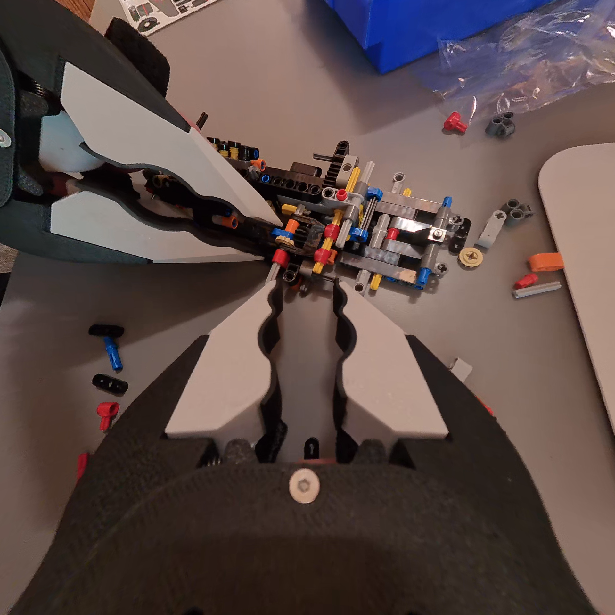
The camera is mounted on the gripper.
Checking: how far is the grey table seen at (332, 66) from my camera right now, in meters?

I'd estimate 0.23 meters.

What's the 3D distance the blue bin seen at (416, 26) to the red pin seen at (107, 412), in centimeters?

Approximately 33 centimeters.

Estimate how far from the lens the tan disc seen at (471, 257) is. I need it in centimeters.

Somewhere near 16 centimeters.

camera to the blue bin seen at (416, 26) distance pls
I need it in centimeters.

It's 19 centimeters away.

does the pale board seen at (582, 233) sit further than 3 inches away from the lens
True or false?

true

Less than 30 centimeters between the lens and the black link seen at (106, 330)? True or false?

true

